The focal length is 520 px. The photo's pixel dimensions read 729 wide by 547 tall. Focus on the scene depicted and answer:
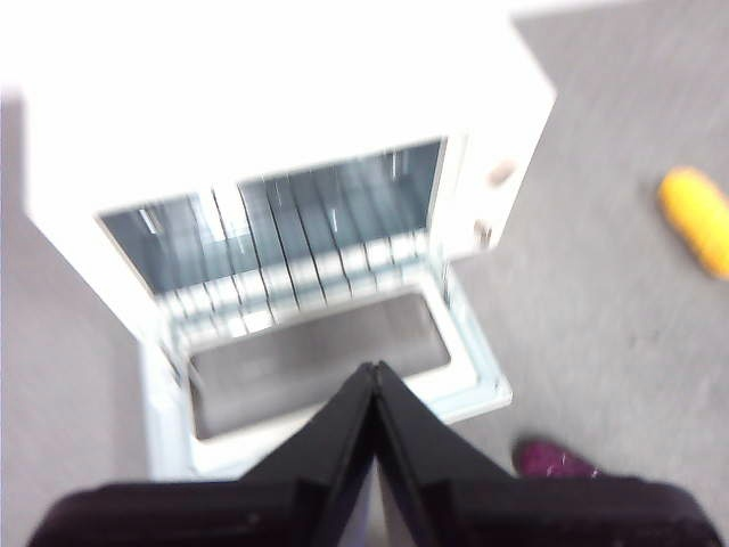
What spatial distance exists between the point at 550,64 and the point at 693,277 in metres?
0.355

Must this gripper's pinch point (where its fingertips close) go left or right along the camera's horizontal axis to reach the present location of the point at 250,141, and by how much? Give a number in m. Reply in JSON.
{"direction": "left", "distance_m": 0.086}

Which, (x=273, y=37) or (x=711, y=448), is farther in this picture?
(x=711, y=448)

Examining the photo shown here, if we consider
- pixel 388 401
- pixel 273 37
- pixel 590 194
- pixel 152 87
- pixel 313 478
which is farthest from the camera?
pixel 590 194

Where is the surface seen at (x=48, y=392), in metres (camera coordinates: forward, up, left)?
(0.472, -0.107, 0.294)

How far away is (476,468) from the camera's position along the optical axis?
80 mm

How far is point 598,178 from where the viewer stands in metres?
0.613

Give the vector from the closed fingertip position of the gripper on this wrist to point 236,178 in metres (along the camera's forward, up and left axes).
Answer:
(0.221, 0.094, 0.092)

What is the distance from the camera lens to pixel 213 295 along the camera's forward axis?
1.508 feet

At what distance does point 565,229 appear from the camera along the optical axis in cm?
57.4

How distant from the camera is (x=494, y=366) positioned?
0.440m

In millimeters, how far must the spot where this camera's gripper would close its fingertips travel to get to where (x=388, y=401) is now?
19

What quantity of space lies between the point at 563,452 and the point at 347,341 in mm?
211

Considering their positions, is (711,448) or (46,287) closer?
(711,448)

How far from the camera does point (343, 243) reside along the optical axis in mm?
504

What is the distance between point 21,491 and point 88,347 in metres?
0.132

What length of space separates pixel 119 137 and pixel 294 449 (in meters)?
0.339

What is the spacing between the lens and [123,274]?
0.397 metres

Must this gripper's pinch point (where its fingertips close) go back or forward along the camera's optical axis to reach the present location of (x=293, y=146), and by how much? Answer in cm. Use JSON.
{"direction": "forward", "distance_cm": 23.4}

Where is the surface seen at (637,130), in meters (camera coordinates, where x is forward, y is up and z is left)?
(0.654, 0.181, -0.332)

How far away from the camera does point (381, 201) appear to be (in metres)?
0.535

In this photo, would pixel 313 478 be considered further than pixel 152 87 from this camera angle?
No

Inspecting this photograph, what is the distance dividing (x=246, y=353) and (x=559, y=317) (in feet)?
1.014

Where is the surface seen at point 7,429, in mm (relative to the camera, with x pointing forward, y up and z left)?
(454, -136, 320)

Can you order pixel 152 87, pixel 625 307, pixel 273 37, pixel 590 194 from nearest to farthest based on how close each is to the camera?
pixel 152 87 → pixel 273 37 → pixel 625 307 → pixel 590 194

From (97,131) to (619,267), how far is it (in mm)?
496

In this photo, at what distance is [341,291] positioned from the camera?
19.44 inches
